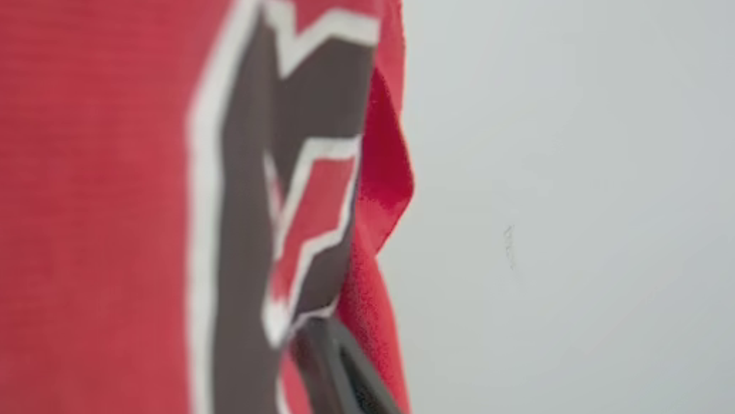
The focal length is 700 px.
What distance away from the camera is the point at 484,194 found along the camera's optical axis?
0.471 meters

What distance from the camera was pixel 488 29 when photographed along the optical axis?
48.4cm

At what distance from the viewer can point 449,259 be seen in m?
0.457

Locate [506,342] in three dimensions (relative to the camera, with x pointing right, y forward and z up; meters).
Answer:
(0.087, 0.483, -0.089)

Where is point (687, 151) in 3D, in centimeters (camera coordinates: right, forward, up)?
(17.3, 45.3, 2.9)

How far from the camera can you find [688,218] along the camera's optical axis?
46.1 centimetres

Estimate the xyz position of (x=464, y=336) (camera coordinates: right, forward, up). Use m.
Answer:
(0.059, 0.470, -0.083)

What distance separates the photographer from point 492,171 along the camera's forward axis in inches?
18.94

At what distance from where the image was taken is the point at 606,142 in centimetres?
47.2

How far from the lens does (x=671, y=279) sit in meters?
0.475

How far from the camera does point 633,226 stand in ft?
1.571

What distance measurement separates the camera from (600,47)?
46.1 cm

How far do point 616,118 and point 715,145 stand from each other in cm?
5.3
